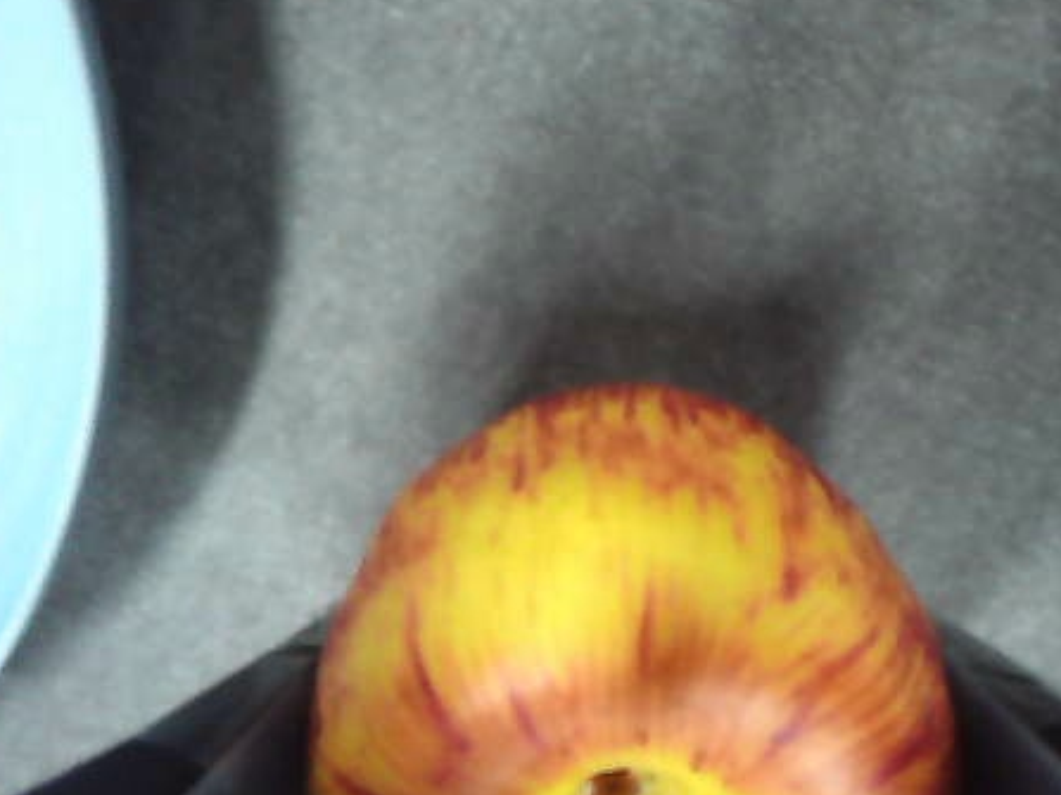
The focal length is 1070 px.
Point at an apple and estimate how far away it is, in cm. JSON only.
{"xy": [630, 675], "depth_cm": 8.8}
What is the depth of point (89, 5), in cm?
14.5
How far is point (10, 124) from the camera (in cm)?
14.1
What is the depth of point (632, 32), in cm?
14.4
